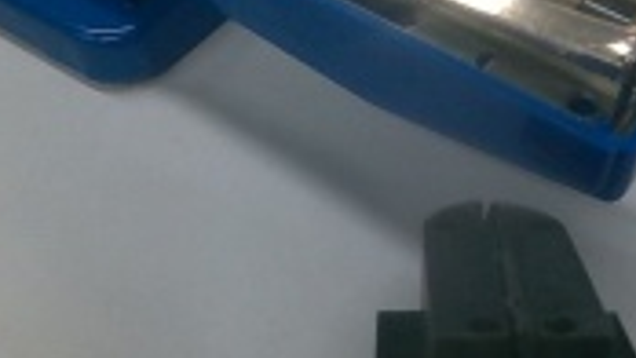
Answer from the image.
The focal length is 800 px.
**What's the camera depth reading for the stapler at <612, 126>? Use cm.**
Close to 9.2 cm.

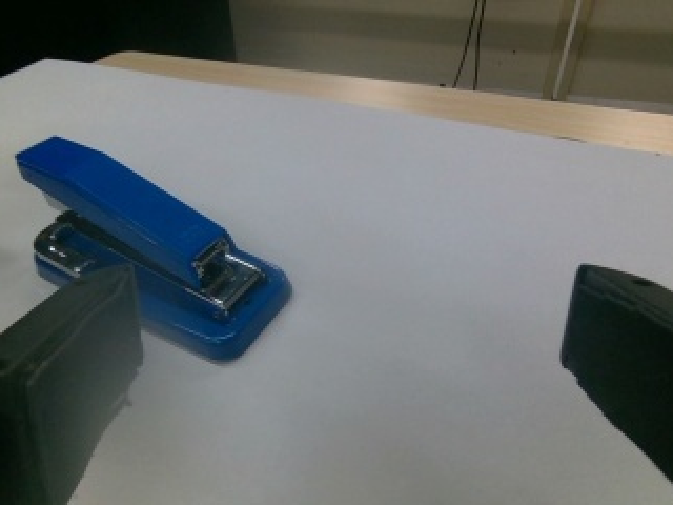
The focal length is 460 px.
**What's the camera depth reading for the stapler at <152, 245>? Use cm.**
Close to 17.5 cm.

